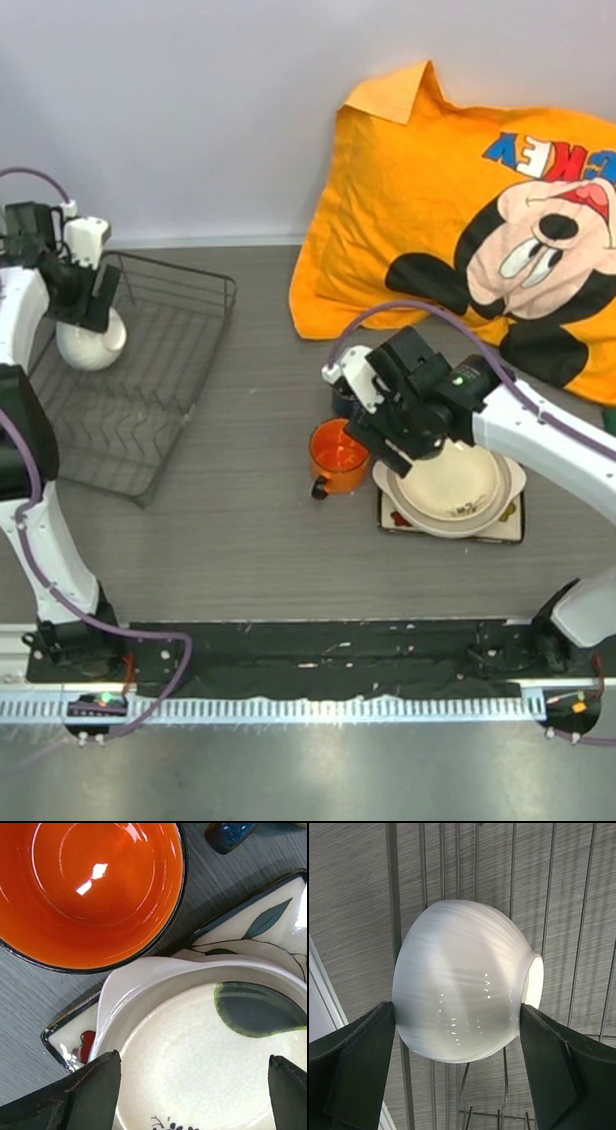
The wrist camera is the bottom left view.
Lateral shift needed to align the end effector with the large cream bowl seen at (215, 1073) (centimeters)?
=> right: 1.4cm
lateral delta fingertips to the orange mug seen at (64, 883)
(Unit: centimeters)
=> left: 7.7cm
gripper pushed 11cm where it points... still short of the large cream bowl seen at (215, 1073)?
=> no
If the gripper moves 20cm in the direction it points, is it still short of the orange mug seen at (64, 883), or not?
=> no
